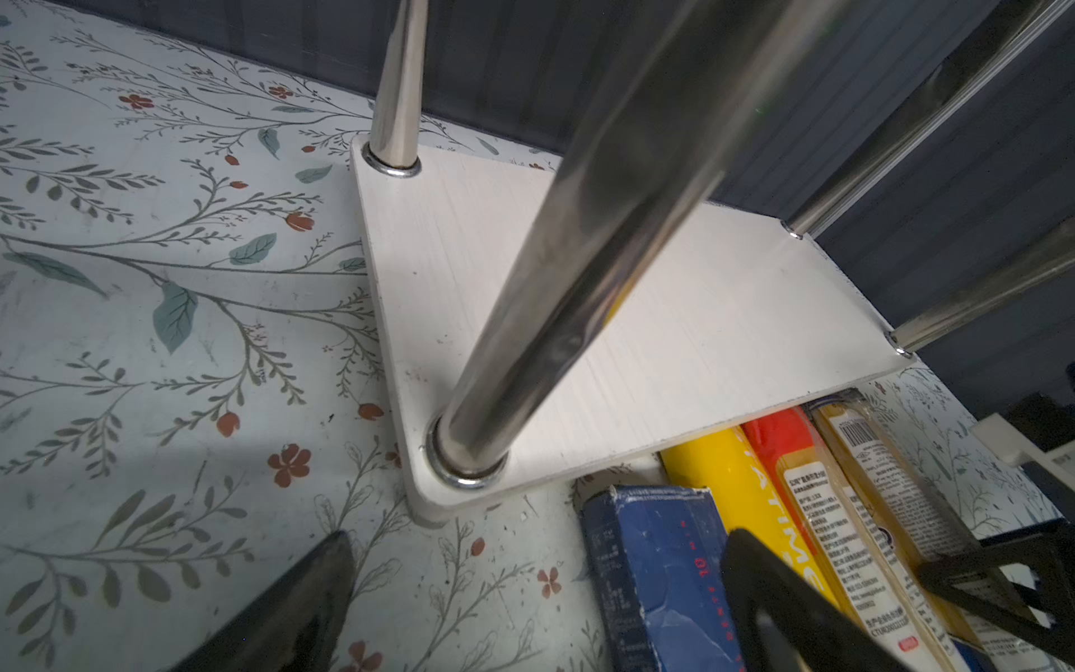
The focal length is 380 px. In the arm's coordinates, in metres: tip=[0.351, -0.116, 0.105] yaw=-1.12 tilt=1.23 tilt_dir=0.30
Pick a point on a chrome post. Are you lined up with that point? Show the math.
Chrome post: pixel (669, 122)
Going straight down, the gripper lands at: (448, 615)
Gap right in the picture ≈ -0.017 m (measured in the arm's xy plane; from this camera angle, the point appears right of the landing spot)
Gap up in the picture ≈ 0.026 m
Picture right, in the arm's axes = (cos(yaw), sin(yaw)) = (cos(-1.12), sin(-1.12)) = (0.436, -0.900)
Picture up, in the arm's axes = (-sin(yaw), cos(yaw)) = (0.900, 0.436)
Move = gap right · picture right + gap up · picture up = -0.017 · (0.436, -0.900) + 0.026 · (0.900, 0.436) = (0.016, 0.027) m
Target = tip + move = (0.351, -0.116) + (0.016, 0.027) = (0.367, -0.089) m
Length of the move = √(0.016² + 0.027²) = 0.031 m
Lined up (within 0.02 m)? 0.031 ≥ 0.02, so no
